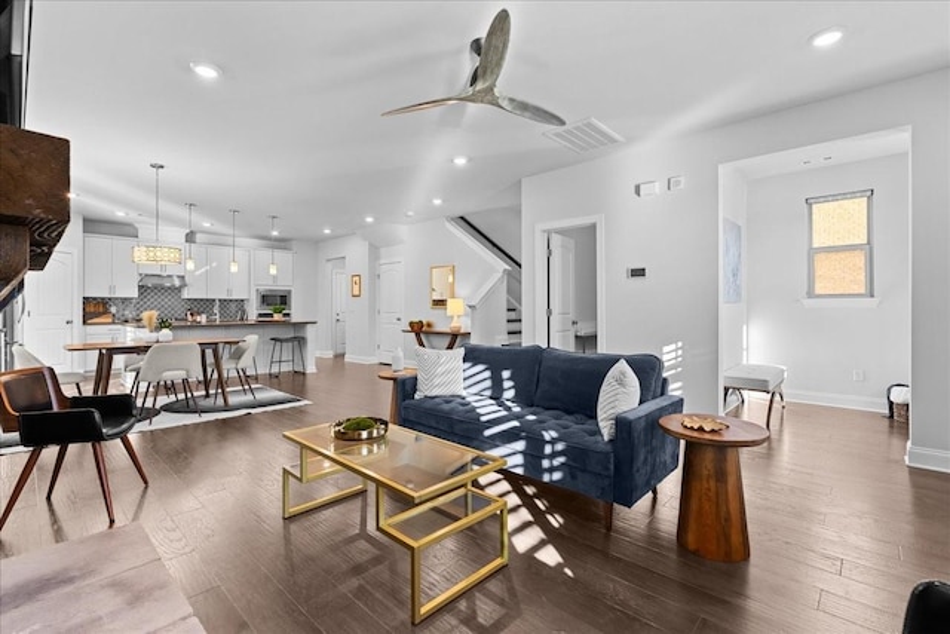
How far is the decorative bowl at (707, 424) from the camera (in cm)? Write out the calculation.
Opposite edges: (681, 421), (728, 427)
Real size ≈ 24.4 cm
Size in pixels = √((728 − 681)² + (427 − 421)²) = 47 px
Focal length ≈ 460 px
Depth = focal length × real size ÷ size in pixels = 460 × 24.4 ÷ 47 = 238.8 cm
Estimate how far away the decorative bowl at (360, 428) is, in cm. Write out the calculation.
Opposite edges: (332, 428), (388, 428)
Real size ≈ 31.8 cm
Size in pixels = 388 − 332 = 56 px
Depth = focal length × real size ÷ size in pixels = 460 × 31.8 ÷ 56 = 261.2 cm
